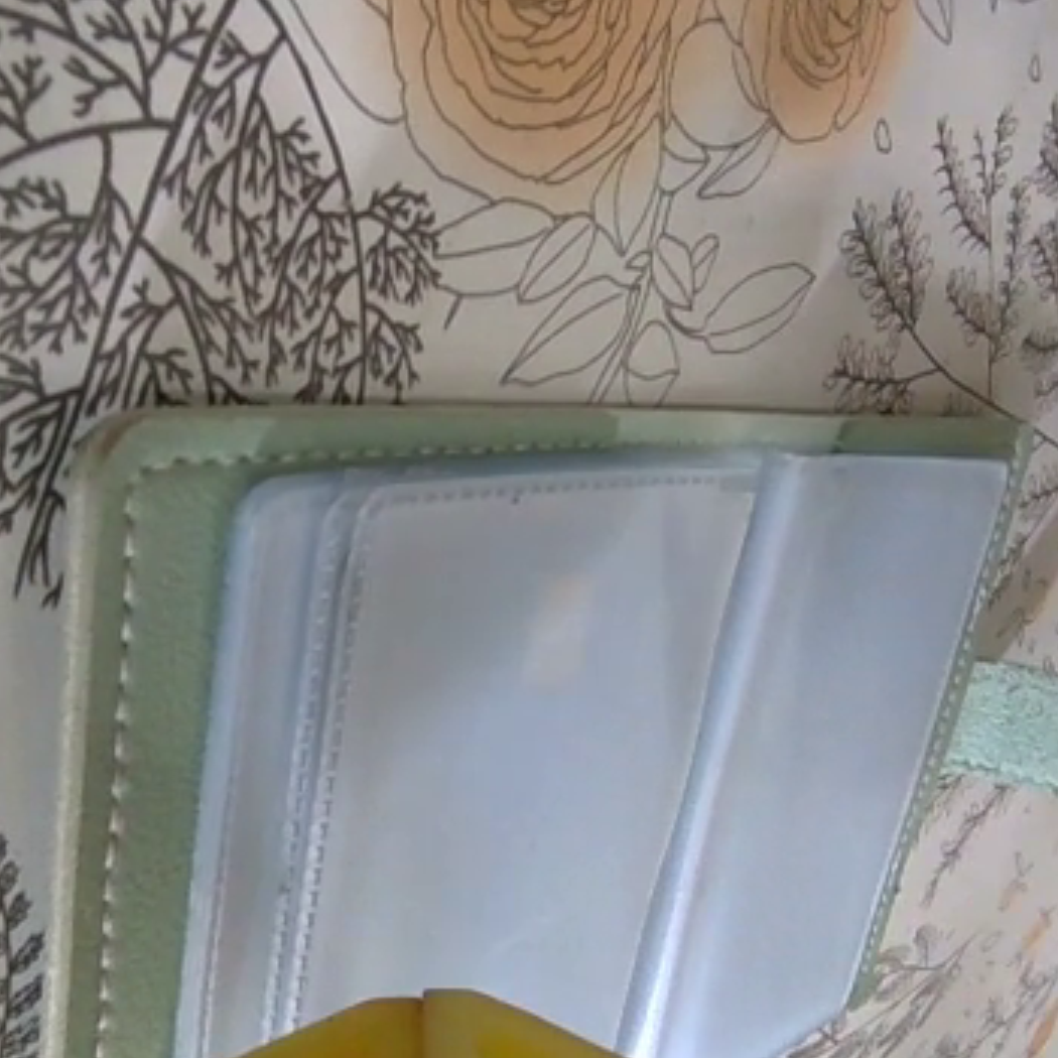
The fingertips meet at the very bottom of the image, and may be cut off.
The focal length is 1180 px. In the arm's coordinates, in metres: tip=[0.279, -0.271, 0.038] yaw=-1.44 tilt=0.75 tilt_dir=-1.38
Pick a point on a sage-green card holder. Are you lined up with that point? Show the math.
Sage-green card holder: pixel (563, 711)
Spot straight below the gripper: (317, 972)
Offset right in the picture: about 0.032 m
Offset up in the picture: about 0.014 m
Picture right, in the arm's axes = (cos(yaw), sin(yaw)) = (cos(-1.44), sin(-1.44)) = (0.130, -0.991)
Picture up, in the arm's axes = (-sin(yaw), cos(yaw)) = (0.991, 0.130)
Move = offset right * picture right + offset up * picture up = 0.032 * (0.130, -0.991) + 0.014 * (0.991, 0.130) = (0.018, -0.030) m
Goal = tip + move = (0.279, -0.271) + (0.018, -0.030) = (0.297, -0.301) m
Length of the move = sqrt(0.018^2 + (-0.030)^2) = 0.035 m
Lined up (within 0.02 m)? 0.035 >= 0.02, so no
